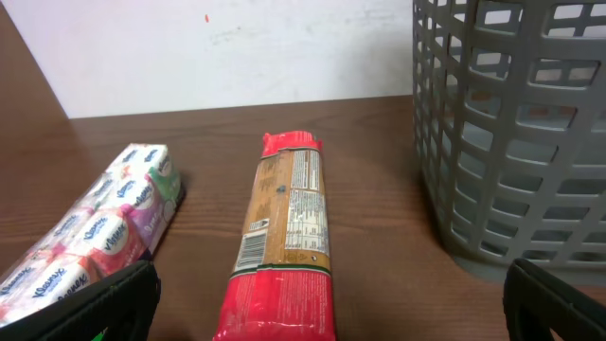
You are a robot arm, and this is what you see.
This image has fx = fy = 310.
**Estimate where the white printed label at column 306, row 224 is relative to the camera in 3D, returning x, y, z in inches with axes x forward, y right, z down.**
(11.8, 0.0, 2.0)

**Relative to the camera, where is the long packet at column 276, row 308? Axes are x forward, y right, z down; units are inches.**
(9.1, -0.9, 4.1)

